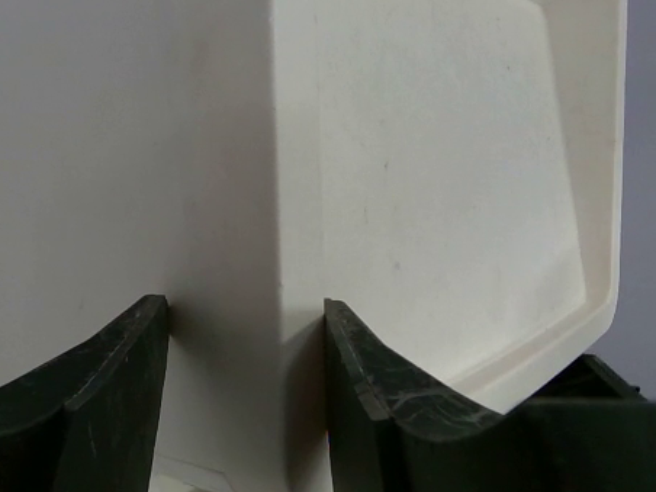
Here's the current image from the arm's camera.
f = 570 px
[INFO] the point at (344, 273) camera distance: 207 mm
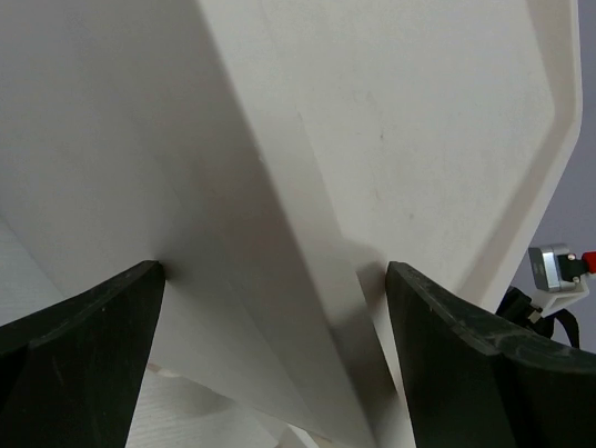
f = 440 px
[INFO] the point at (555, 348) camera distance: 76 mm
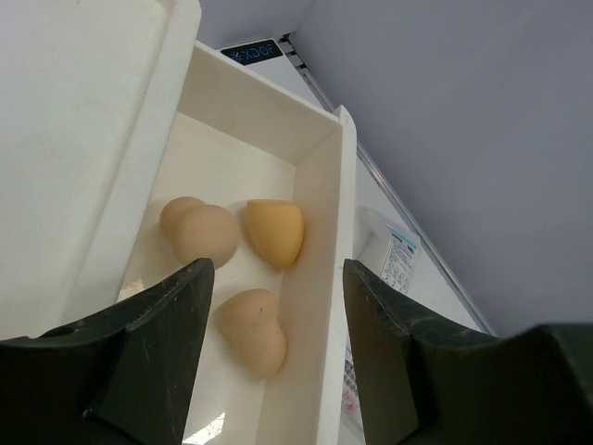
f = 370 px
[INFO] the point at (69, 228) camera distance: 146 mm
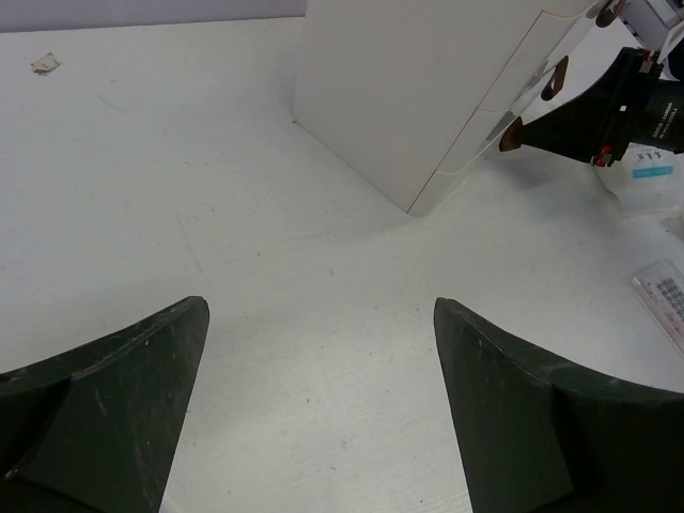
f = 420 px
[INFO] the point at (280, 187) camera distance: 425 mm
